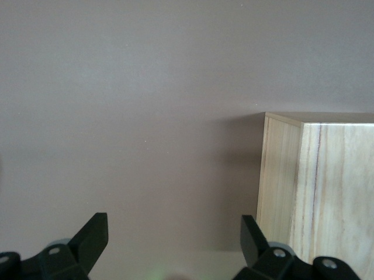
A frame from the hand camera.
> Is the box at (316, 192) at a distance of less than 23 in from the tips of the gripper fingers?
Yes
